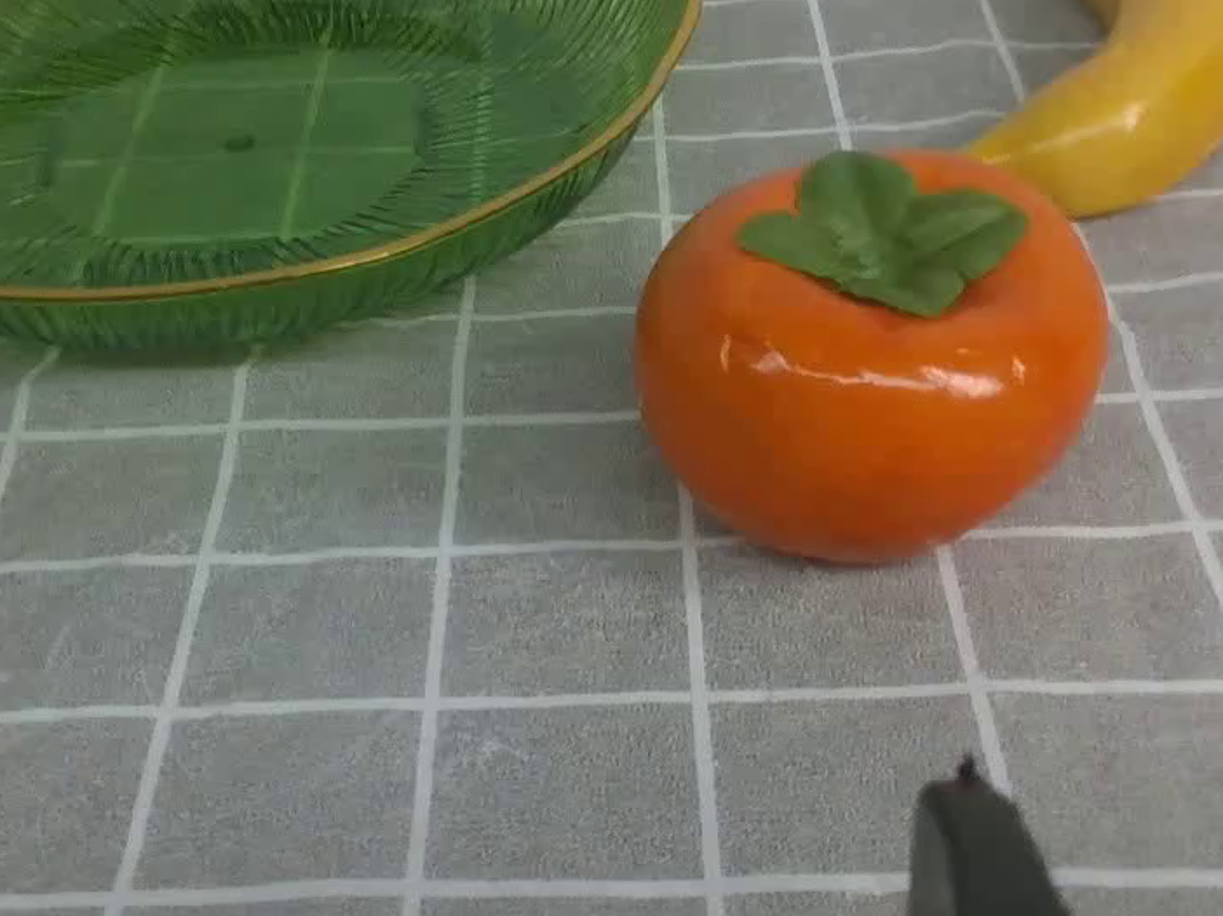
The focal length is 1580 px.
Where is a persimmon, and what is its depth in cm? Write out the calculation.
Pixel: (870, 366)
Edge pixels: (636, 356), (1105, 356)
Apparent size = 1105 - 636 = 469 px
Physical size ≈ 7.8 cm
Depth = focal length * physical size / apparent size = 1580 * 7.8 / 469 = 26.3 cm
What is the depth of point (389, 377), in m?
0.349
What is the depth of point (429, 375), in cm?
34.8
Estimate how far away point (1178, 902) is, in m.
0.240
